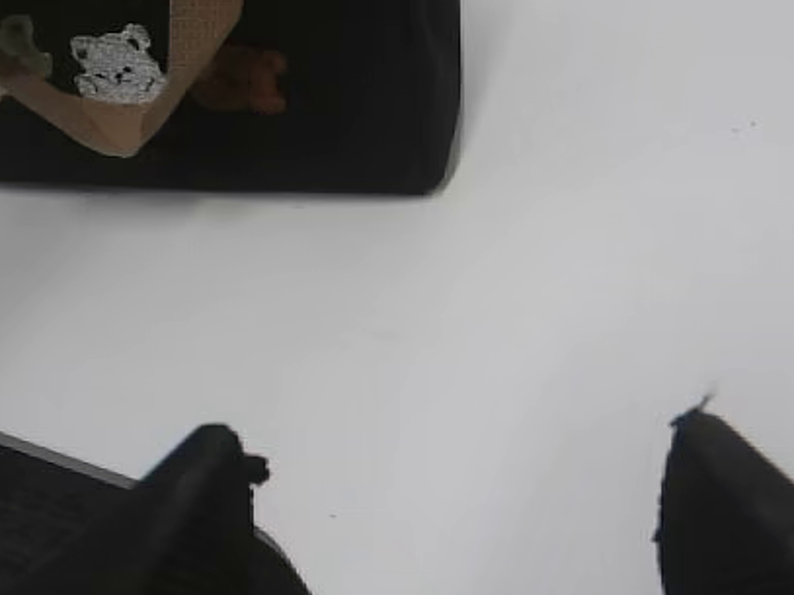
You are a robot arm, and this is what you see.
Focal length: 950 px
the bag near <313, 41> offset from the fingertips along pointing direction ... 27 cm
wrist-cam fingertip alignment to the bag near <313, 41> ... 5 cm to the left; 1 cm up
